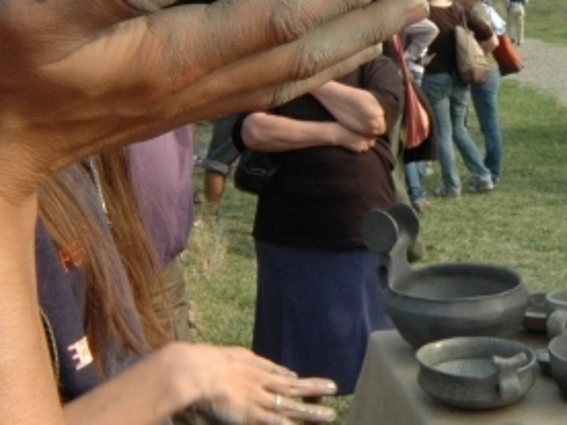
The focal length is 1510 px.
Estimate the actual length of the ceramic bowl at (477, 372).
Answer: 7in
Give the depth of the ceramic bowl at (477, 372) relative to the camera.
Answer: 89in
